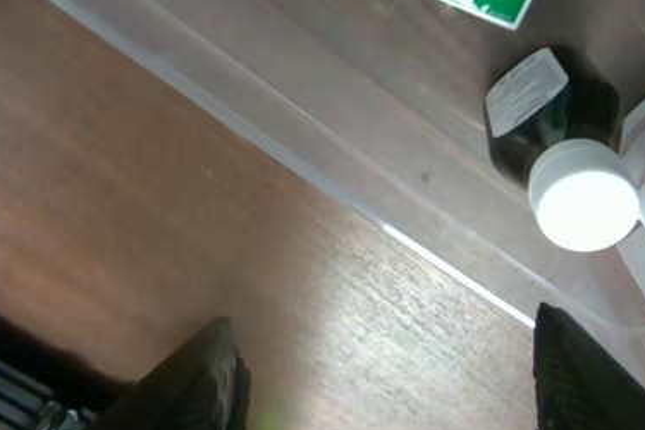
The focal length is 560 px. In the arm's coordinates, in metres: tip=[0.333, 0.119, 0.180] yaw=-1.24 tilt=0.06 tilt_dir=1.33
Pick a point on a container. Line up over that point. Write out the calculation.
Container: pixel (337, 66)
Going straight down, the gripper lands at: (384, 62)
Error right in the picture ~ -0.022 m
Error up in the picture ~ -0.003 m
Picture right, in the arm's axes = (cos(yaw), sin(yaw)) = (cos(-1.24), sin(-1.24)) = (0.325, -0.946)
Picture up, in the arm's axes = (-sin(yaw), cos(yaw)) = (0.946, 0.325)
Move = error right * picture right + error up * picture up = -0.022 * (0.325, -0.946) + (-0.003) * (0.946, 0.325) = (-0.010, 0.020) m
Target = tip + move = (0.333, 0.119) + (-0.010, 0.020) = (0.323, 0.139) m
Distance to move = sqrt((-0.010)**2 + 0.020**2) = 0.022 m
Lined up to begin with (within 0.02 m)? 0.022 >= 0.02, so no
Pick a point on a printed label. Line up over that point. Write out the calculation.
Printed label: pixel (535, 78)
Going straight down, the gripper lands at: (384, 62)
Error right in the picture ~ 0.062 m
Error up in the picture ~ 0.006 m, ignoring height (the point only appears below the landing spot because of the viewpoint)
Picture right, in the arm's axes = (cos(yaw), sin(yaw)) = (cos(-1.24), sin(-1.24)) = (0.325, -0.946)
Picture up, in the arm's axes = (-sin(yaw), cos(yaw)) = (0.946, 0.325)
Move = error right * picture right + error up * picture up = 0.062 * (0.325, -0.946) + 0.006 * (0.946, 0.325) = (0.026, -0.057) m
Target = tip + move = (0.333, 0.119) + (0.026, -0.057) = (0.359, 0.062) m
Distance to move = sqrt(0.026**2 + (-0.057)**2) = 0.063 m
Lined up to begin with (within 0.02 m)? 0.063 >= 0.02, so no
